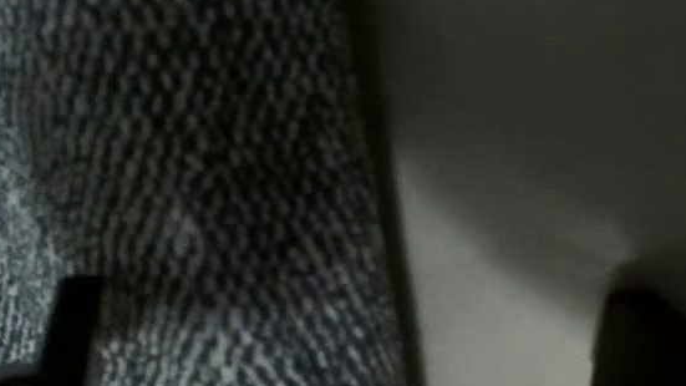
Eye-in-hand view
What's the distance from my viewpoint to the surface at column 555, row 143?
(A) 16.7 centimetres (B) 8.4 centimetres (C) 23.6 centimetres (D) 11.9 centimetres
(A) 16.7 centimetres
The towel at column 188, row 69 — depth?
(A) 32.4 centimetres (B) 16.0 centimetres (C) 7.9 centimetres
(B) 16.0 centimetres
What is the depth value of the surface at column 285, row 8?
(A) 8.2 centimetres (B) 16.2 centimetres
(B) 16.2 centimetres
Range to the surface at column 461, row 237?
(A) 18.3 centimetres (B) 9.9 centimetres
(A) 18.3 centimetres
How far away does the surface at column 274, row 173 sit from the point where this was shot?
(A) 49.7 centimetres (B) 9.7 centimetres (C) 16.7 centimetres (D) 28.8 centimetres
(C) 16.7 centimetres
What depth would a depth sensor at the camera report for the surface at column 201, row 290?
(A) 8.9 centimetres (B) 17.1 centimetres
(B) 17.1 centimetres
How far off is the surface at column 387, row 212 from whoever took this picture?
(A) 18.9 centimetres (B) 26.4 centimetres
(A) 18.9 centimetres
Camera-to-surface at column 465, row 52 range?
(A) 16.8 centimetres (B) 33.0 centimetres (C) 8.6 centimetres
(A) 16.8 centimetres
